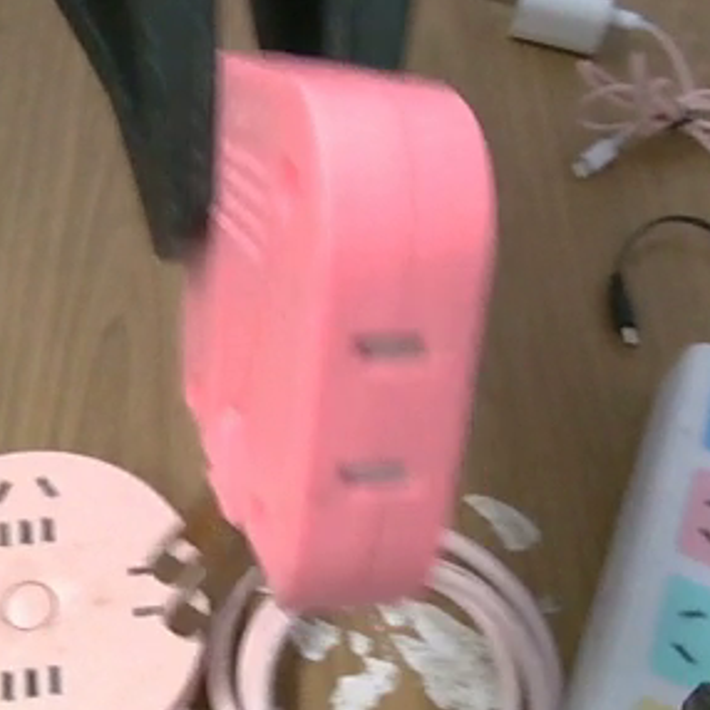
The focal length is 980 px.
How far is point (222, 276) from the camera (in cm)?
12.1
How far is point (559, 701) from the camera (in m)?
0.295
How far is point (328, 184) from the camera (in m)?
0.085
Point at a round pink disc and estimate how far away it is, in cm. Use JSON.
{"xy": [13, 651], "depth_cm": 26.6}
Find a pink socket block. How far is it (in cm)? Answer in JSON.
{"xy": [338, 289], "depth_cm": 8.6}
